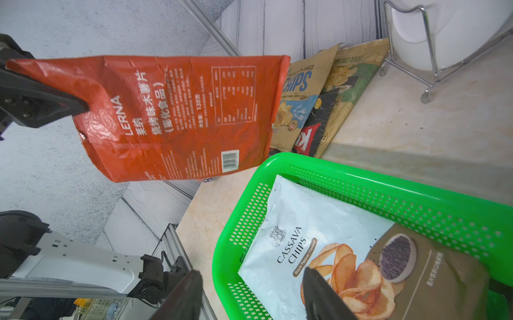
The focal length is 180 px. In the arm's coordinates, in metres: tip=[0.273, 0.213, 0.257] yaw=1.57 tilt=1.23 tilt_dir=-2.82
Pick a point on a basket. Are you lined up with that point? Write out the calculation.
Basket: at (463, 221)
Going straight down, the gripper lands at: (358, 296)
Error right in the picture ≈ 0.110 m
Error up in the picture ≈ 0.048 m
Picture right, in the arm's axes = (cos(yaw), sin(yaw)) = (cos(1.57), sin(1.57)) = (0.001, 1.000)
Picture up, in the arm's axes = (-sin(yaw), cos(yaw)) = (-1.000, 0.001)
Move = error right × picture right + error up × picture up = 0.110 × (0.001, 1.000) + 0.048 × (-1.000, 0.001) = (-0.048, 0.110) m
Goal = tip + move = (0.273, 0.213) + (-0.048, 0.110) = (0.225, 0.323) m
Distance to move = √((-0.048)² + 0.110²) = 0.120 m
Lined up (within 0.02 m)? 0.120 ≥ 0.02, so no
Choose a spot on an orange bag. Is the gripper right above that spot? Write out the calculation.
Orange bag: at (179, 119)
Going straight down, the gripper lands at: (358, 296)
Error right in the picture ≈ -0.083 m
Error up in the picture ≈ 0.151 m
Picture right, in the arm's axes = (cos(yaw), sin(yaw)) = (cos(1.57), sin(1.57)) = (0.001, 1.000)
Picture up, in the arm's axes = (-sin(yaw), cos(yaw)) = (-1.000, 0.001)
Move = error right × picture right + error up × picture up = -0.083 × (0.001, 1.000) + 0.151 × (-1.000, 0.001) = (-0.151, -0.083) m
Goal = tip + move = (0.273, 0.213) + (-0.151, -0.083) = (0.122, 0.130) m
Distance to move = √((-0.151)² + (-0.083)²) = 0.172 m
Lined up (within 0.02 m)? 0.172 ≥ 0.02, so no
